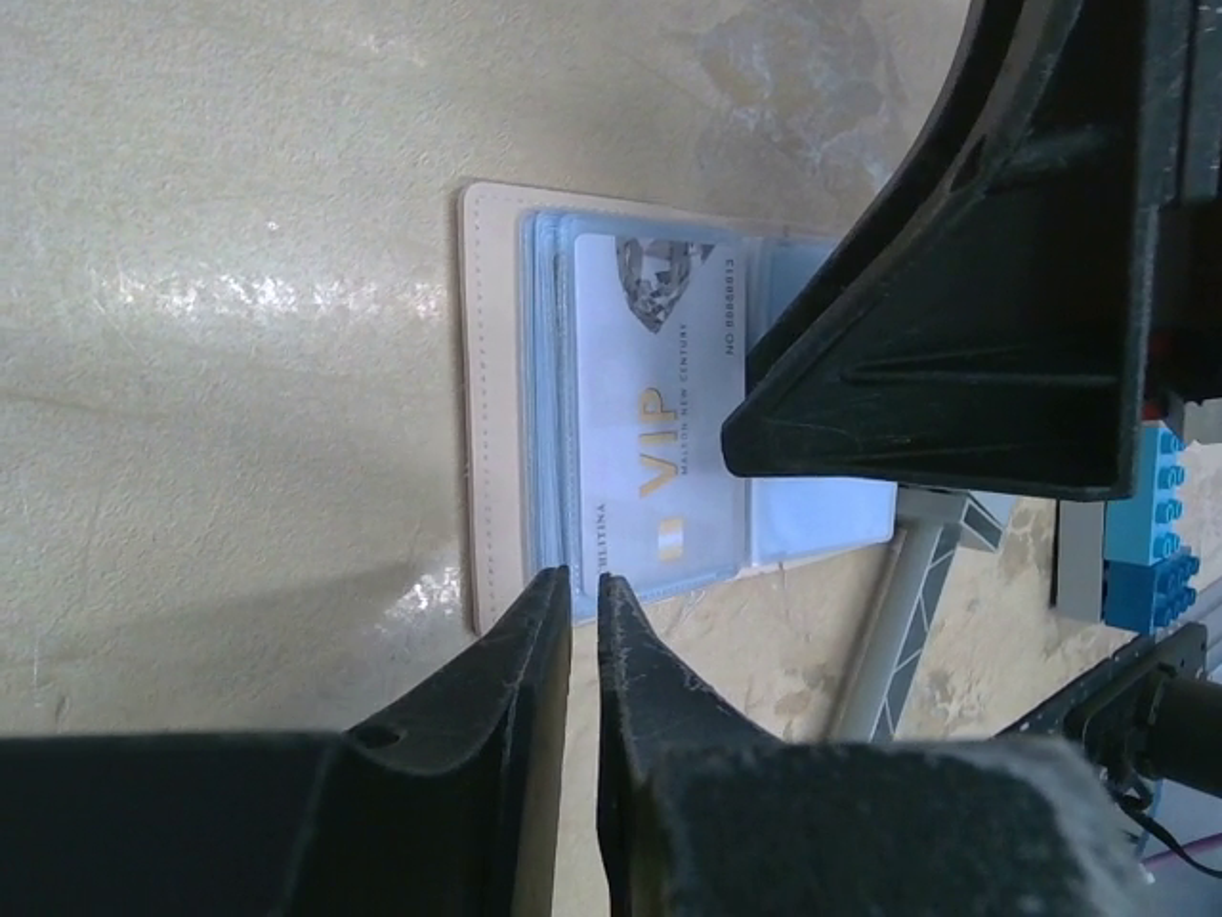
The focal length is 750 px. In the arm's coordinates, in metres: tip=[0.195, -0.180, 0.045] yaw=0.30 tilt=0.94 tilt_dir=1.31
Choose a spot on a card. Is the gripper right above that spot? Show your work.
Card: pixel (659, 358)
Going straight down, the gripper lands at: (501, 557)
Offset right in the image: about 0.040 m
Offset up in the image: about 0.047 m
Image right, in the arm's axes = (cos(yaw), sin(yaw)) = (cos(0.30), sin(0.30)) = (0.955, 0.296)
Image up, in the arm's axes = (-sin(yaw), cos(yaw)) = (-0.296, 0.955)
Move = offset right * image right + offset up * image up = 0.040 * (0.955, 0.296) + 0.047 * (-0.296, 0.955) = (0.024, 0.057) m
New position = tip + move = (0.195, -0.180) + (0.024, 0.057) = (0.219, -0.123) m
Length of the move = sqrt(0.024^2 + 0.057^2) = 0.062 m
Lined up (within 0.02 m)? 0.062 >= 0.02, so no
